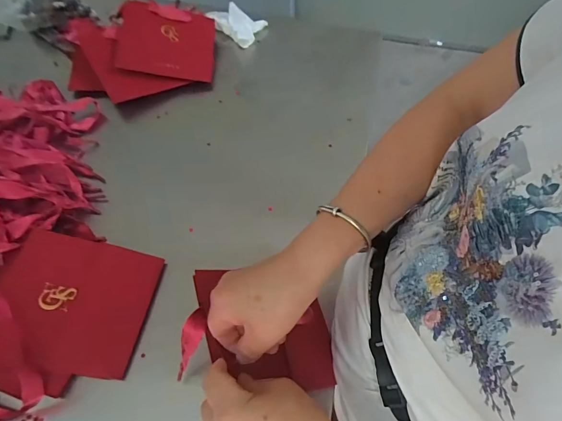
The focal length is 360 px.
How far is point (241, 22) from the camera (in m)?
0.64
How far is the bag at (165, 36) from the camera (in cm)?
59.6
